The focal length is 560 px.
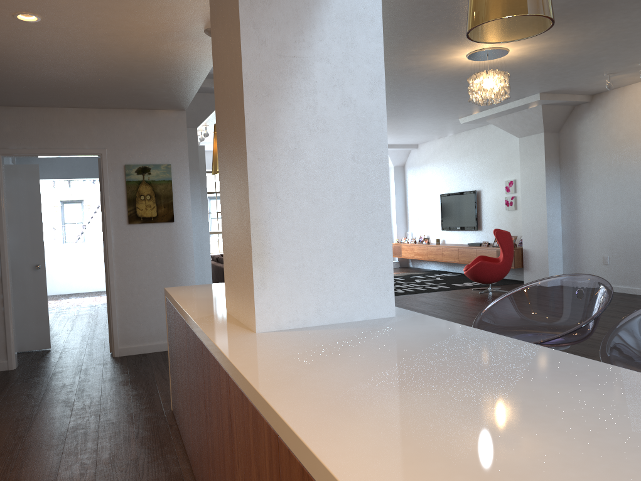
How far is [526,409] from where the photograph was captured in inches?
46.1

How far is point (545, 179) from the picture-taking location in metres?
9.13

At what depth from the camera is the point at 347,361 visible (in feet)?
5.39

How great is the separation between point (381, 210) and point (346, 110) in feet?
1.40

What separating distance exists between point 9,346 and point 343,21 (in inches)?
186

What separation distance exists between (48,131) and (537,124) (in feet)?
23.7

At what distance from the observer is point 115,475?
115 inches

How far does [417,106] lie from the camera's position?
8724 mm

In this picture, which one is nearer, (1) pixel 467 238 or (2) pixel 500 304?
(2) pixel 500 304

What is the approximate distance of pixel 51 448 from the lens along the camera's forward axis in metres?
3.32

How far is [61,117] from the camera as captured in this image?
5.44m

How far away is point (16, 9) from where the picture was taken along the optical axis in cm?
301

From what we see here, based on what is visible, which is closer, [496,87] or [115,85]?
[115,85]

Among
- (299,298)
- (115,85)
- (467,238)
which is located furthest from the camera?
(467,238)

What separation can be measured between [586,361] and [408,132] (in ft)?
33.7

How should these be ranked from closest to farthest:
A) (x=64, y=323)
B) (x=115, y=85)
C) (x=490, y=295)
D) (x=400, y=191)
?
(x=115, y=85) < (x=64, y=323) < (x=490, y=295) < (x=400, y=191)

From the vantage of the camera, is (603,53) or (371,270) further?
(603,53)

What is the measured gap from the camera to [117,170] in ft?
18.5

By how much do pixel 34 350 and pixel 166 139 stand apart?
2742 millimetres

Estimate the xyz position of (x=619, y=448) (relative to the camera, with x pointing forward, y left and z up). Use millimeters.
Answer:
(963, -518, -359)

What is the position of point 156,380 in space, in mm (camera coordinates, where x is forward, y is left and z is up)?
(4702, 1389, -1180)

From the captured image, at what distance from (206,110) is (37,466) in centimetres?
486

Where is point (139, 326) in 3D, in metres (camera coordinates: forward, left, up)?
(5.72, 1.86, -0.88)
